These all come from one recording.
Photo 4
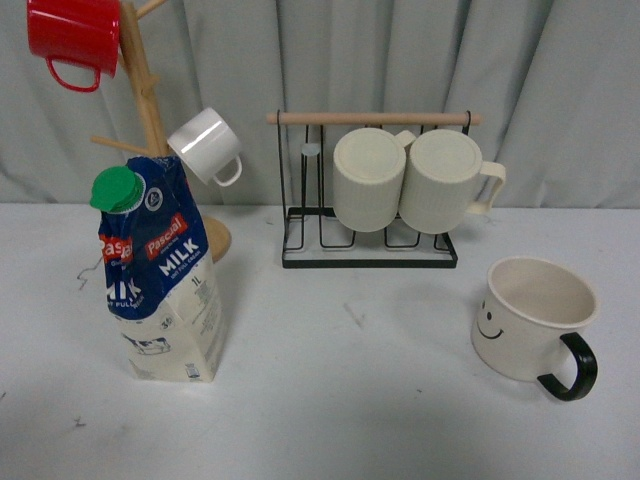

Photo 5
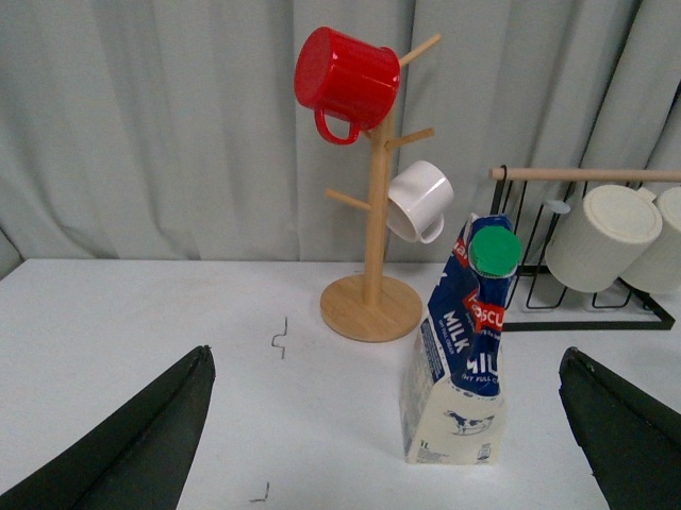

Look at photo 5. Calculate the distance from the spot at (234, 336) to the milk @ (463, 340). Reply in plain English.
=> The distance is about 29 centimeters.
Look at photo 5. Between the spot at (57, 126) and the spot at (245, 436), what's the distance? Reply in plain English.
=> That's roughly 41 centimeters.
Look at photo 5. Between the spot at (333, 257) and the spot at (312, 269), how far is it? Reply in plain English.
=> Around 4 centimeters, point to point.
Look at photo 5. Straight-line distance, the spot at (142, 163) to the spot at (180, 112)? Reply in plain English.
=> 9 centimeters
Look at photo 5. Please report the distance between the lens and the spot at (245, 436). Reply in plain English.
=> Roughly 37 centimeters.
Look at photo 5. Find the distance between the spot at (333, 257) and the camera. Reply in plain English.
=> It's roughly 62 centimeters from the lens.
